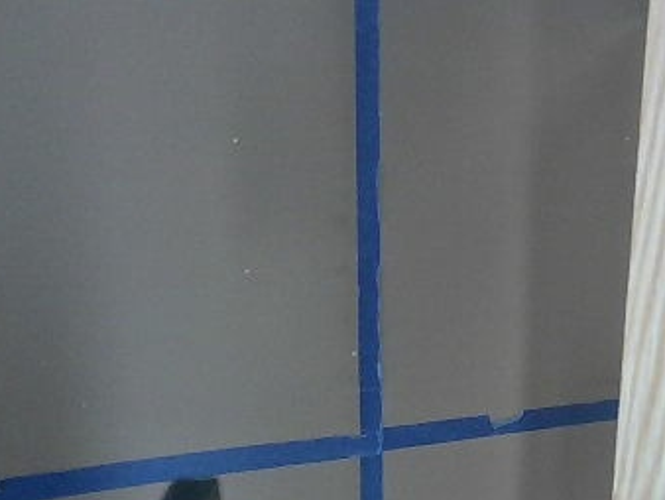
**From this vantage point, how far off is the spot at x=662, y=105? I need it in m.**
About 0.241 m.

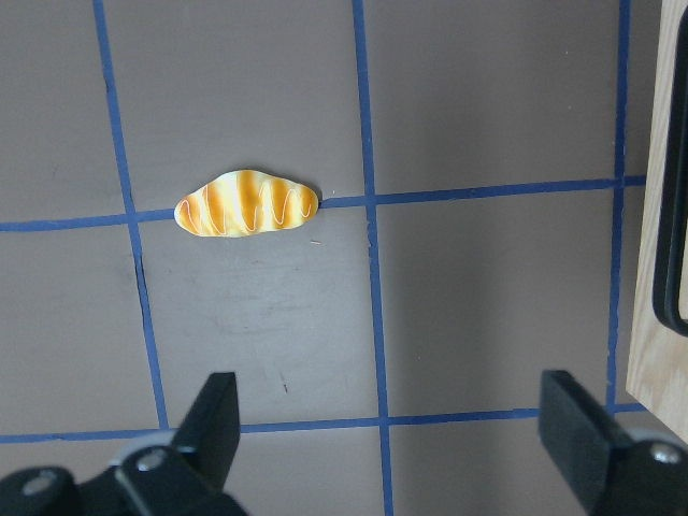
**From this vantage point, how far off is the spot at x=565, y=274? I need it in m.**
About 0.500 m.

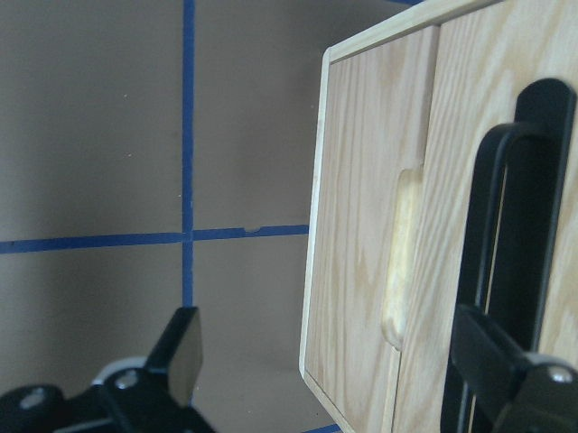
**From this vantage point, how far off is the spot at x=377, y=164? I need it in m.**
About 0.314 m.

